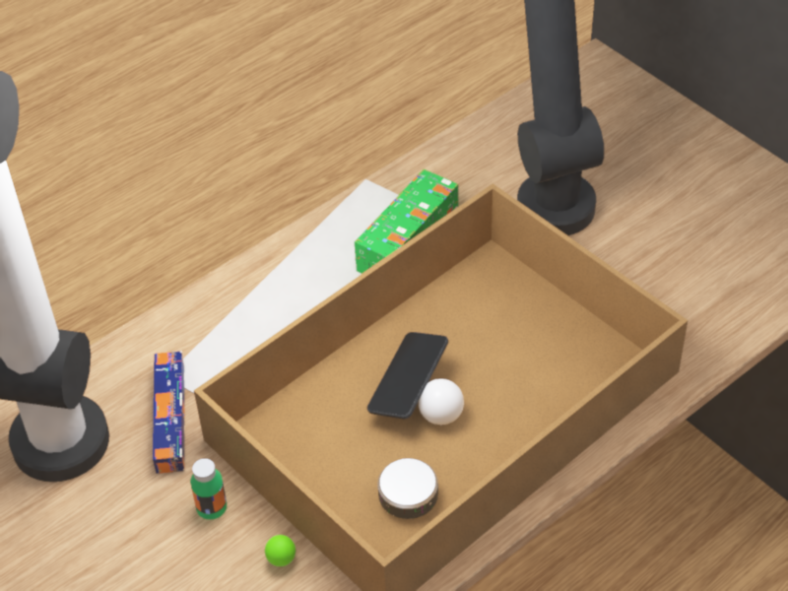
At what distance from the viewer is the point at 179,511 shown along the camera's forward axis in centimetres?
216.5

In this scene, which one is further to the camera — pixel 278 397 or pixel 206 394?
pixel 278 397

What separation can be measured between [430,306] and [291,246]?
267mm

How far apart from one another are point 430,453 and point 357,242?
0.38 metres

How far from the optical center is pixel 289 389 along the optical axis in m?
2.30

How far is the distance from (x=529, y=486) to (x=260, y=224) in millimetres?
1701

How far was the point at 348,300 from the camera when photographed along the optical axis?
90.43 inches

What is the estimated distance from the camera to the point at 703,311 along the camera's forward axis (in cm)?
238.7

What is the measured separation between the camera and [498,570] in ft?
9.98

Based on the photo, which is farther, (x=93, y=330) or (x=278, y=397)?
(x=93, y=330)

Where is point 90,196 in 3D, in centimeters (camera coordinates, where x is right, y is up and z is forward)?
(-75.5, 24.6, 378.6)

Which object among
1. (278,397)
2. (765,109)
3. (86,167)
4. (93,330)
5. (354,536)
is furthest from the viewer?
(86,167)

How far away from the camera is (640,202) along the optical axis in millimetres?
2551

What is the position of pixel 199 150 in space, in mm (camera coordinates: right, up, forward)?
(-496, 370, 3887)

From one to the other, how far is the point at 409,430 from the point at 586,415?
0.882 ft

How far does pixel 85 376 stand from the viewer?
2143mm

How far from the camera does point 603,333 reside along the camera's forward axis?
92.88 inches

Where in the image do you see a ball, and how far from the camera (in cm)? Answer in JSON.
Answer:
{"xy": [280, 551], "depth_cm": 207.1}
